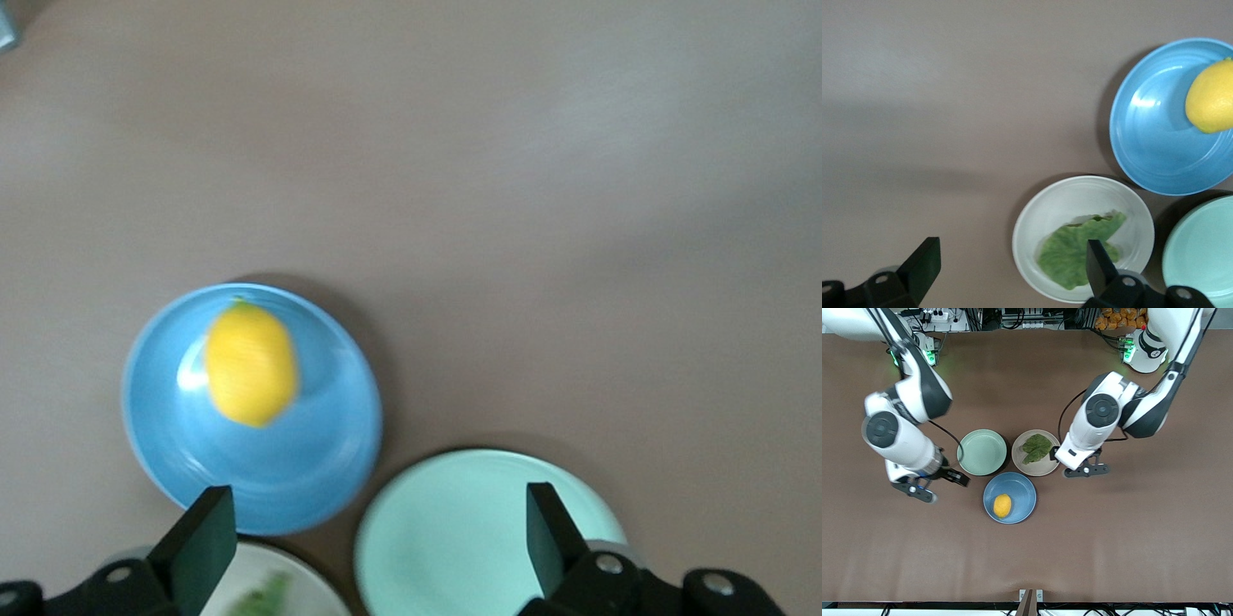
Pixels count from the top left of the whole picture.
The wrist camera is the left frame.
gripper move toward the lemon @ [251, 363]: left 93 mm / up 7 mm / forward 159 mm
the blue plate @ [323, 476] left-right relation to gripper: left
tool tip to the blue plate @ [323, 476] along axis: 210 mm
